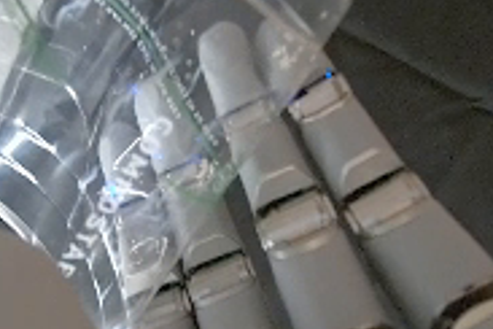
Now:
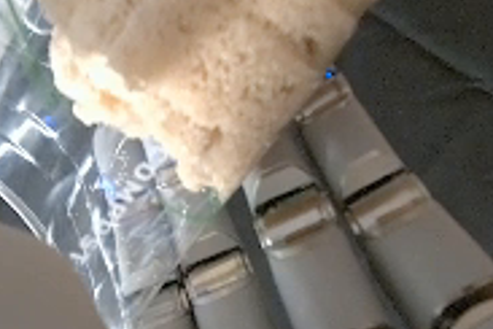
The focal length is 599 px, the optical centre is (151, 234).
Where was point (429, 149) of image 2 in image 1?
[437, 170]
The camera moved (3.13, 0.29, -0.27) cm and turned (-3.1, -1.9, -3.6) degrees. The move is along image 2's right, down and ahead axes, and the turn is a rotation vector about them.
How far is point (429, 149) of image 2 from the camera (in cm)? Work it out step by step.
Same point in image 1: (437, 170)
Lens distortion: small, but non-square pixels can throw off triangulation
Estimated depth ≈ 51.4 cm
